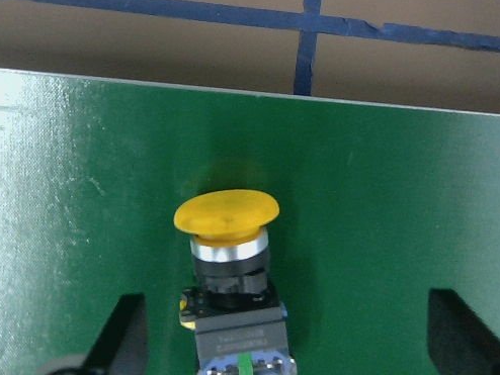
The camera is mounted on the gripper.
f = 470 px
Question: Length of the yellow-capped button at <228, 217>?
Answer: About 40 mm.

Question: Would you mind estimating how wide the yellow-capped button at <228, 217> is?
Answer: About 22 mm.

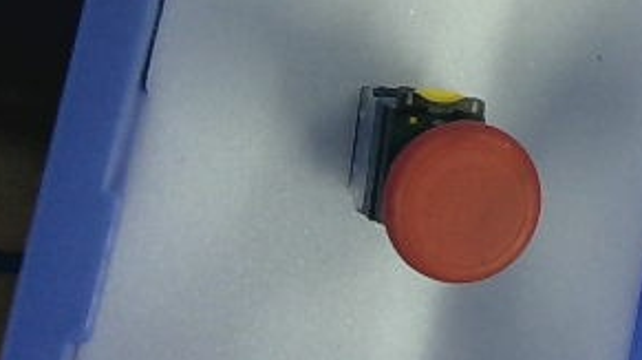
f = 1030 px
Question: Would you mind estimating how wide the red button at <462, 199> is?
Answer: About 37 mm.

